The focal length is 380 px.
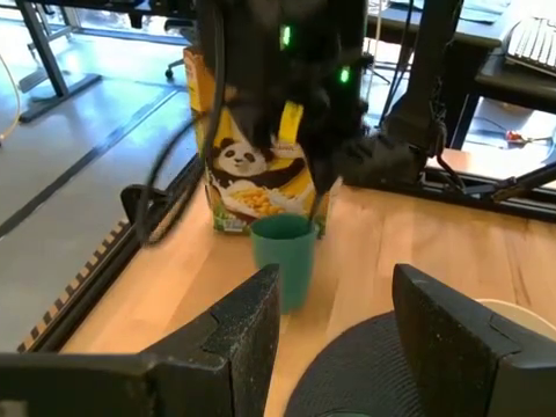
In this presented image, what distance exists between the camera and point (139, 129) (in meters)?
2.537

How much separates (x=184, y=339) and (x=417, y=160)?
0.596 m

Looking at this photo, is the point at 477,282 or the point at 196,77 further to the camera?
the point at 477,282

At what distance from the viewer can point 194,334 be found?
6.6 centimetres

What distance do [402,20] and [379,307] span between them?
2.481 feet

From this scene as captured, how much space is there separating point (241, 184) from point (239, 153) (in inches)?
1.96

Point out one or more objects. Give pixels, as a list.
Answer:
- cup (284, 257)

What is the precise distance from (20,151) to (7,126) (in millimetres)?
355

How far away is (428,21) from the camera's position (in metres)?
0.462

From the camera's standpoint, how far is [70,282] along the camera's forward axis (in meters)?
1.591

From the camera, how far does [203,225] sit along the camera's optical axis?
59.2cm

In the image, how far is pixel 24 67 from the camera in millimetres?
3147

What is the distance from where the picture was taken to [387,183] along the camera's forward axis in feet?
2.115

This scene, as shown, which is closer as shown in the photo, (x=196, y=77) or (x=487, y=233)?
(x=196, y=77)

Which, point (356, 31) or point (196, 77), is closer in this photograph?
point (356, 31)

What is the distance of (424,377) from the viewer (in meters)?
0.081

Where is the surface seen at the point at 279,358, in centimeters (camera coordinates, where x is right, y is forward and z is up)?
(0.2, 42.8, -17.2)

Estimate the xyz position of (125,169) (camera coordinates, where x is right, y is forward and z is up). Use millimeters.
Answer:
(-864, 2190, 221)
